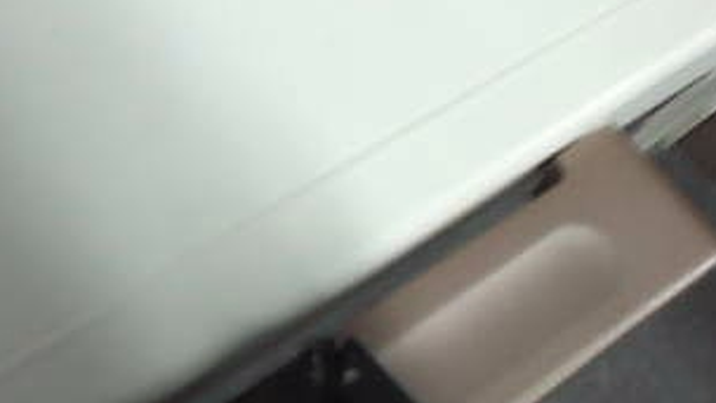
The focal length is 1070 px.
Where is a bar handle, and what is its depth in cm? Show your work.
Pixel: (552, 300)
Endpoints: (493, 231), (593, 356)
Span in the image = √((593 − 493)² + (356 − 231)²) = 160 px
True span ≈ 2.2 cm
Depth = focal length × true span ÷ span in the image = 1070 × 2.2 ÷ 160 = 14.7 cm
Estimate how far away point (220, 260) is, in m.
0.135
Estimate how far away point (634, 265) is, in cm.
15.6
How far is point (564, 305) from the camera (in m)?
0.151
